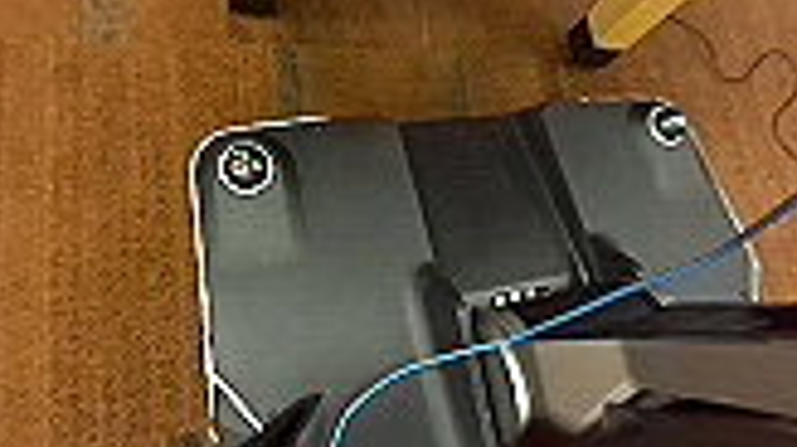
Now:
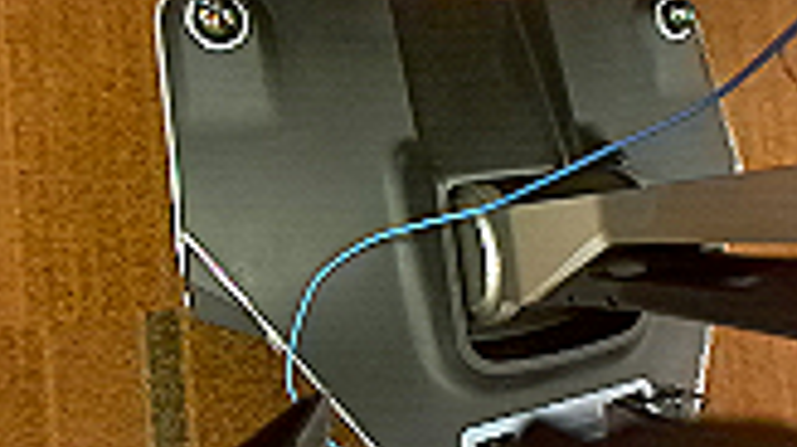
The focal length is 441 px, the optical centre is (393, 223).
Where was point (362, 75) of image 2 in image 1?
[379, 204]
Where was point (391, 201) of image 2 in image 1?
[414, 324]
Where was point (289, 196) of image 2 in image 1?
[315, 329]
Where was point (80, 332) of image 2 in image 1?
out of view
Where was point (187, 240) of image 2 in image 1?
[216, 381]
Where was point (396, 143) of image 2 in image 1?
[415, 267]
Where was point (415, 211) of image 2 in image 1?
[439, 335]
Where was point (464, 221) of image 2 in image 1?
[490, 351]
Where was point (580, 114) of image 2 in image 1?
[590, 224]
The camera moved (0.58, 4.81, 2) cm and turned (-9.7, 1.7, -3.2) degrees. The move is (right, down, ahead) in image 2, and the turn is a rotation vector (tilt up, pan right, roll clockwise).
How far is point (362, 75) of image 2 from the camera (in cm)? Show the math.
Same point in image 1: (379, 204)
Lens distortion: small
With the camera's turn undone = (379, 204) rotated by (9.7, -1.7, 3.2) degrees = (369, 127)
Parallax in y = 127 - 75 = 52 px
Pixels from centre = 127 - 223 = -96 px
Depth = (focal length × move down - pixels from centre × move ahead) / parallax = (441 × 4.81 - (-96) × 2) / 52 = (2121.21 - (-192)) / 52 = 2313.21 / 52 = 44.5 cm
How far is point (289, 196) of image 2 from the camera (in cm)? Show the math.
Same point in image 1: (315, 329)
Lens distortion: small
With the camera's turn undone = (315, 329) rotated by (9.7, -1.7, 3.2) degrees = (300, 248)
Parallax in y = 248 - 196 = 52 px
Pixels from centre = 248 - 223 = 25 px
Depth = (focal length × move down - pixels from centre × move ahead) / parallax = (441 × 4.81 - 25 × 2) / 52 = (2121.21 - 50) / 52 = 2071.21 / 52 = 39.8 cm
